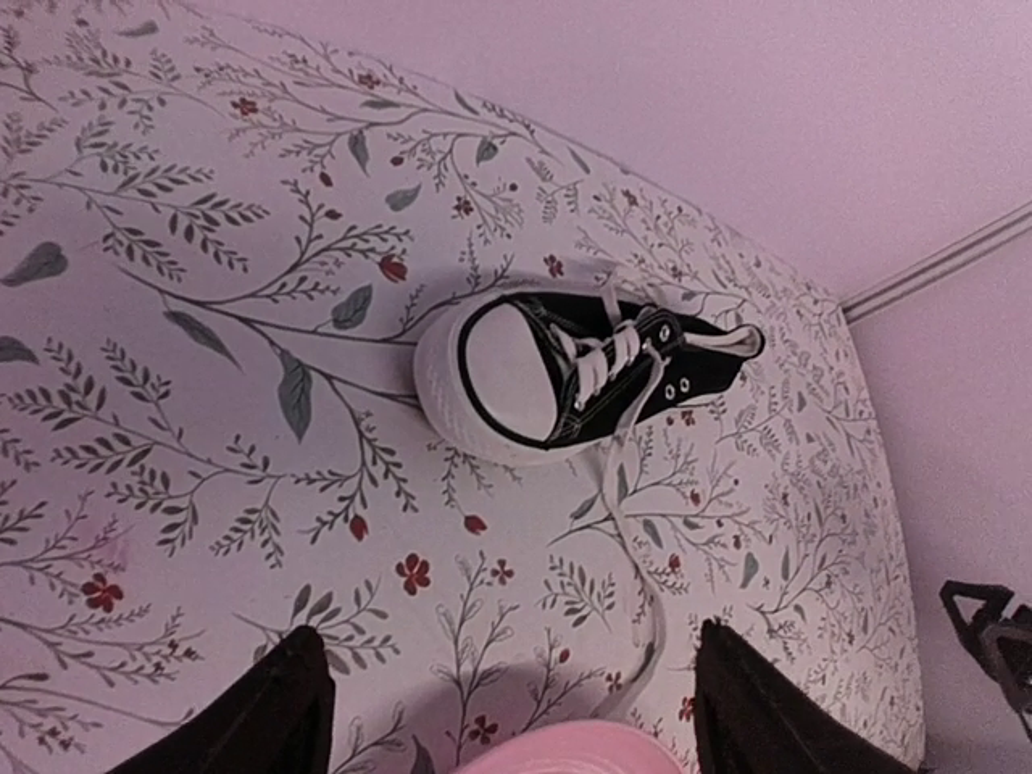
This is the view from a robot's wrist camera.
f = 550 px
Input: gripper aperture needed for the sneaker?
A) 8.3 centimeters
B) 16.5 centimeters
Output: A) 8.3 centimeters
